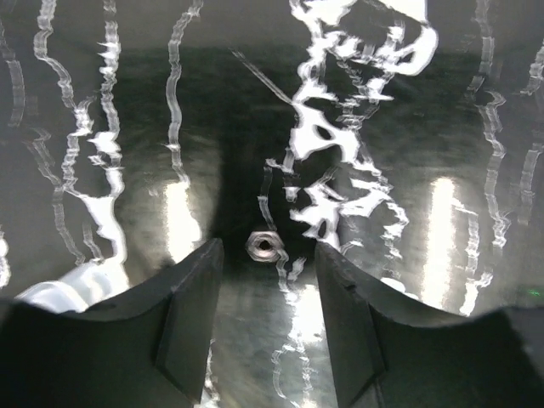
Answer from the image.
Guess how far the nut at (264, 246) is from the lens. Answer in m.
From where the picture was taken, the nut at (264, 246) is about 0.15 m away.
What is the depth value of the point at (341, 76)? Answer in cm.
Looking through the camera, the point at (341, 76) is about 14 cm away.
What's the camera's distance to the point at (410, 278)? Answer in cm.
The distance from the camera to the point at (410, 278) is 16 cm.
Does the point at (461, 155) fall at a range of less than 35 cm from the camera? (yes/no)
yes
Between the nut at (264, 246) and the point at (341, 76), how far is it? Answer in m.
The straight-line distance between the point at (341, 76) and the nut at (264, 246) is 0.08 m.
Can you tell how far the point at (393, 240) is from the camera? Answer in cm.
Measured from the camera, the point at (393, 240) is 15 cm away.
